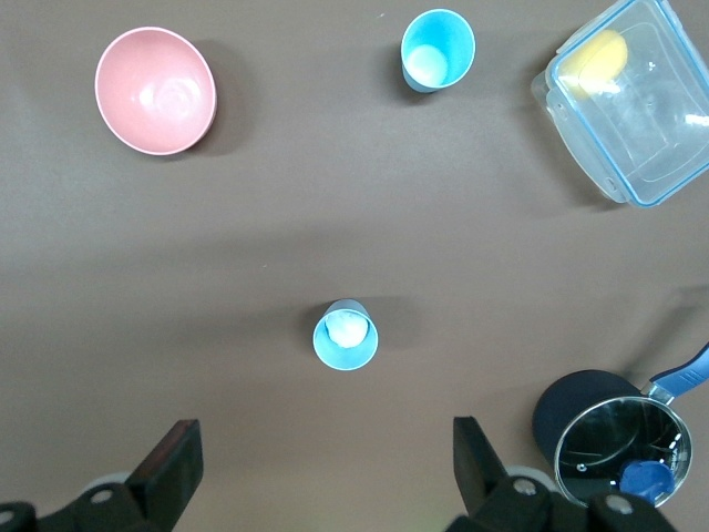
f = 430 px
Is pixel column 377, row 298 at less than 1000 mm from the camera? Yes.
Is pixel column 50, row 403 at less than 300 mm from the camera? No.
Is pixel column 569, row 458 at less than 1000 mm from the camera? Yes.
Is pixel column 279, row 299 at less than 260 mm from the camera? No.
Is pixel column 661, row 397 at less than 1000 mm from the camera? Yes.
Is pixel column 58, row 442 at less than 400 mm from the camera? No.
